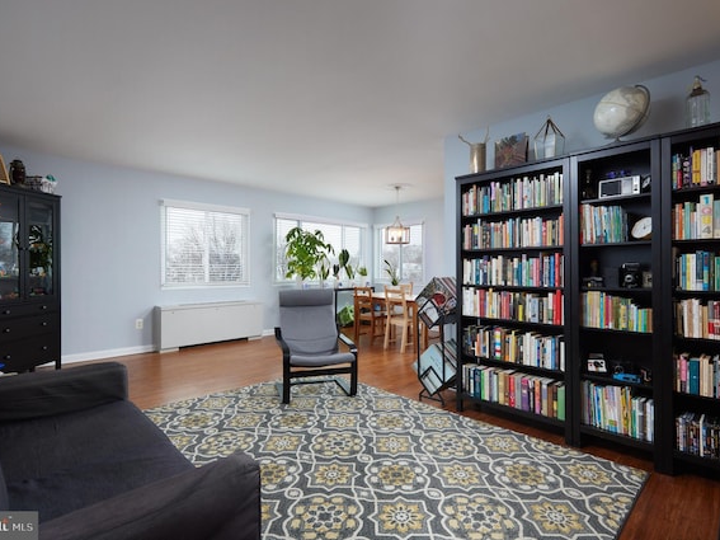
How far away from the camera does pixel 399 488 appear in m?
2.10

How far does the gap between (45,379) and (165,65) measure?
2.00 meters

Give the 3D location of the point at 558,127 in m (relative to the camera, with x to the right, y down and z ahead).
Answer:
(1.59, -1.14, 3.17)

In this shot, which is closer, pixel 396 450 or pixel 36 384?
pixel 36 384

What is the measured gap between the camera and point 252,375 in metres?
4.25

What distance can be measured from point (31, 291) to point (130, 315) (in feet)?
4.20

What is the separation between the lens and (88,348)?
4.85 metres

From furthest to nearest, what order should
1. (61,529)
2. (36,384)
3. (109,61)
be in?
(109,61), (36,384), (61,529)

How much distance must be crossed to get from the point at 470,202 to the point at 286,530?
8.71 feet

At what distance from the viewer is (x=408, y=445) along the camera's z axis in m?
2.61

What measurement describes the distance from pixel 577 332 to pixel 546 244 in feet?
2.11

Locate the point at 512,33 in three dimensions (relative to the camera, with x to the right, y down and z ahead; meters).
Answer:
(0.85, -1.33, 2.22)

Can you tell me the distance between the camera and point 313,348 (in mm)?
4035

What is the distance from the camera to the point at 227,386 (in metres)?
3.84

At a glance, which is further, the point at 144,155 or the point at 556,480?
the point at 144,155

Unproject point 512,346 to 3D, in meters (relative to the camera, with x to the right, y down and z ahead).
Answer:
(1.18, 0.59, 3.05)

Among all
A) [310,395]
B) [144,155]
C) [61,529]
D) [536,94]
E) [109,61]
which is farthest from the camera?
[144,155]

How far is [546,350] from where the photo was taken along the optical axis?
2873 millimetres

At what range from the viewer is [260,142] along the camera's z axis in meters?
4.10

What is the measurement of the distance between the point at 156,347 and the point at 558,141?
5292mm

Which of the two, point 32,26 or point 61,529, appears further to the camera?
point 32,26

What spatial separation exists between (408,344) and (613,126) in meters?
4.00

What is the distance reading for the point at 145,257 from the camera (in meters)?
5.34
